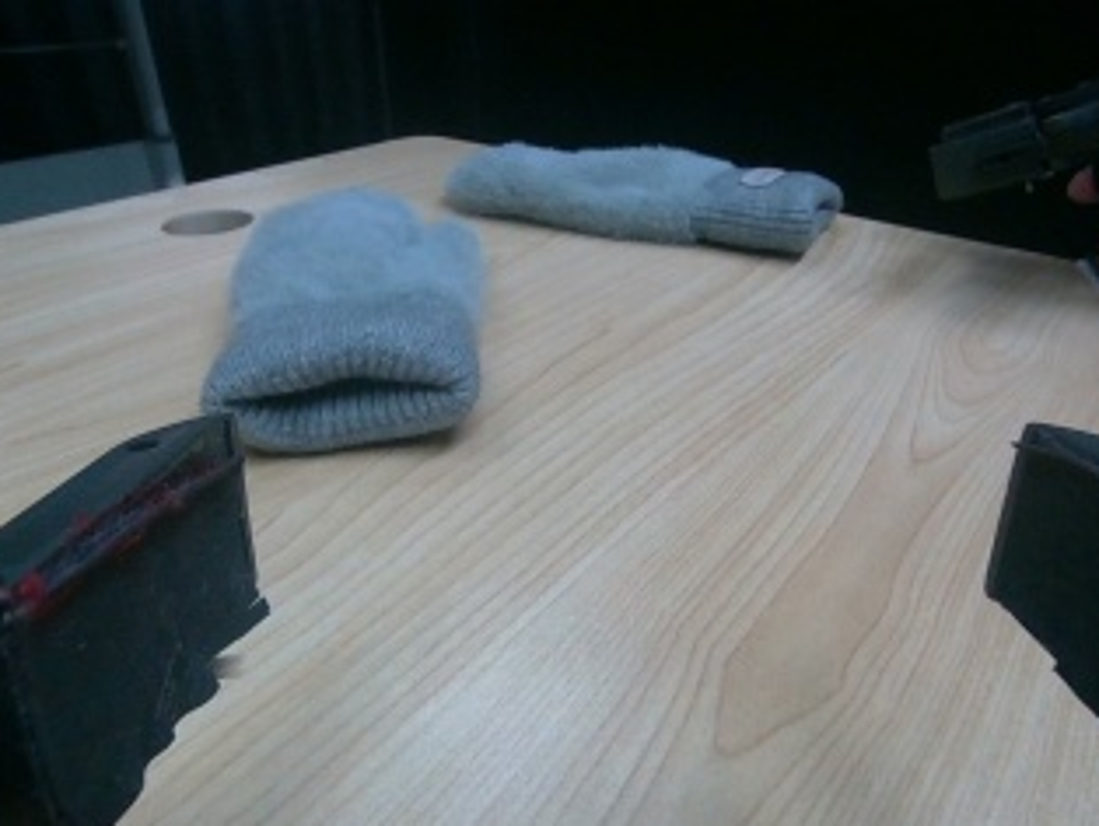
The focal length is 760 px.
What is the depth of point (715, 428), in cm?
24.9
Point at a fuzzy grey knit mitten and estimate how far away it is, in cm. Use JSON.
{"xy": [344, 365], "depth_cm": 21.9}
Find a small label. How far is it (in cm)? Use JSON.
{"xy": [764, 176], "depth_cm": 39.1}
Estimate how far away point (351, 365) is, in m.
0.220
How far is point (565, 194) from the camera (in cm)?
41.1
